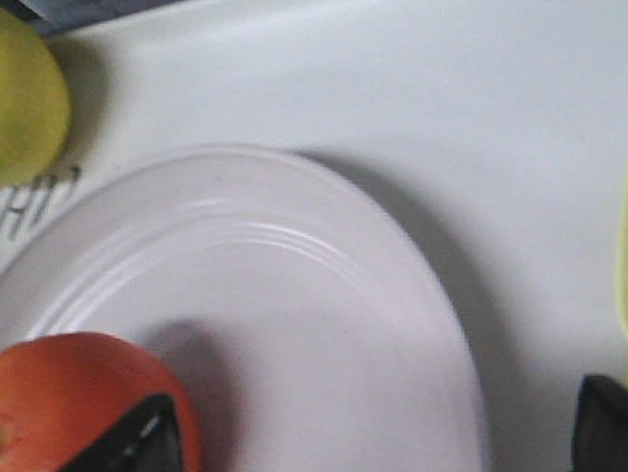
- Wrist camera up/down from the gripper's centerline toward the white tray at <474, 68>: up
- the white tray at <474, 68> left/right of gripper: right
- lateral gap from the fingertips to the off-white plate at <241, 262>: left by 5 centimetres
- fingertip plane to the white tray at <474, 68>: 13 centimetres
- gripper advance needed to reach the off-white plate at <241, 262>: 12 centimetres
